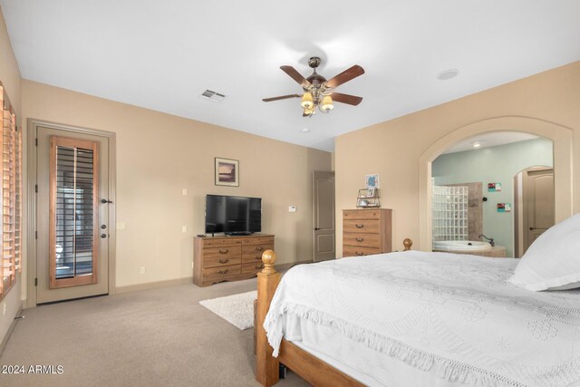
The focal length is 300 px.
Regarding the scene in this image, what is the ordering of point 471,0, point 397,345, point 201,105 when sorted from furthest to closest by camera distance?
point 201,105 > point 471,0 > point 397,345

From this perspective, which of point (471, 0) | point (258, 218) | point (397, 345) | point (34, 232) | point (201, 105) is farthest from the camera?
point (258, 218)

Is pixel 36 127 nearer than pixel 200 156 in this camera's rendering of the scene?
Yes

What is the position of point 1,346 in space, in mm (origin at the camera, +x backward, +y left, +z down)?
(-2545, 2460, 1305)

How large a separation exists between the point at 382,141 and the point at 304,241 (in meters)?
2.99

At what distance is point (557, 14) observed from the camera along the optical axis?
8.19 ft

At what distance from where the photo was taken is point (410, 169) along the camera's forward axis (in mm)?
4797

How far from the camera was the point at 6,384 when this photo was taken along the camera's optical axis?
81.7 inches

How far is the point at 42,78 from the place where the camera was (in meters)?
3.76

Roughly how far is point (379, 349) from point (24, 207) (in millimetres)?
4335

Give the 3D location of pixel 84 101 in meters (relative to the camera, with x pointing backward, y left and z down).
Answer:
(-4.20, 2.88, -1.29)

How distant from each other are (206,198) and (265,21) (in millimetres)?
3216

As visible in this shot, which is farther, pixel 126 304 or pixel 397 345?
pixel 126 304

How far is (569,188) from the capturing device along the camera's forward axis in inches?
129

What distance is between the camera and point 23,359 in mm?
2422

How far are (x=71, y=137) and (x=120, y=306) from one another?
7.82 ft

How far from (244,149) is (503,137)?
5.21 metres

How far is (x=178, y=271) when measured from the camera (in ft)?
16.3

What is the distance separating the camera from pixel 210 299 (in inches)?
160

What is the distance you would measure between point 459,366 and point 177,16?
3065 mm

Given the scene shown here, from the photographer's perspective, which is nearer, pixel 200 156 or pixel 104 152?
pixel 104 152

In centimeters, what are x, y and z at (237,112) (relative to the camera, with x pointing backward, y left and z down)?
(-490, 85, -132)

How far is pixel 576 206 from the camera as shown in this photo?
3.23 meters
